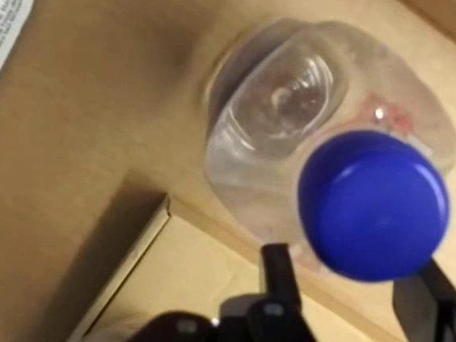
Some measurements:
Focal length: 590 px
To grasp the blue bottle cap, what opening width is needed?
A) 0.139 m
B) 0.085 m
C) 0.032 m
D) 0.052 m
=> C
